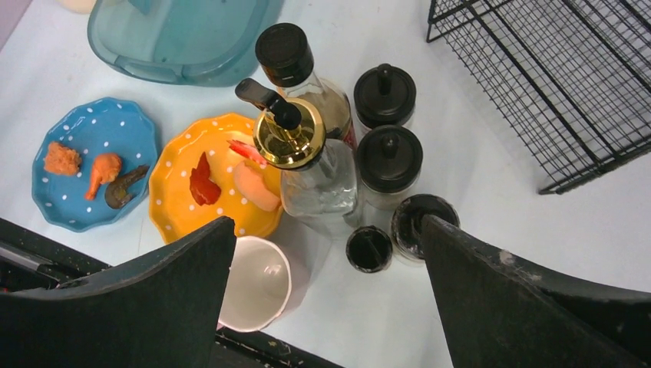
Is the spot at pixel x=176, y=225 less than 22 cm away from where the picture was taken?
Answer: No.
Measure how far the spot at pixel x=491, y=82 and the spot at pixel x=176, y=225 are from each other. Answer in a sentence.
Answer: The actual distance between the spot at pixel x=491, y=82 and the spot at pixel x=176, y=225 is close to 44.9 cm.
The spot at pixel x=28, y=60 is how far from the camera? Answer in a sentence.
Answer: Seen from the camera, the spot at pixel x=28, y=60 lies at a depth of 56.0 cm.
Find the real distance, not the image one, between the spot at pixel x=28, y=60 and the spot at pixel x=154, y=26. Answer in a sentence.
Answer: The distance separating the spot at pixel x=28, y=60 and the spot at pixel x=154, y=26 is roughly 24.1 cm.
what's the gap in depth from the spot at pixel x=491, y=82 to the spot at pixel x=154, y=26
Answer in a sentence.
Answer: The distance from the camera to the spot at pixel x=154, y=26 exceeds that to the spot at pixel x=491, y=82 by 10.5 cm.
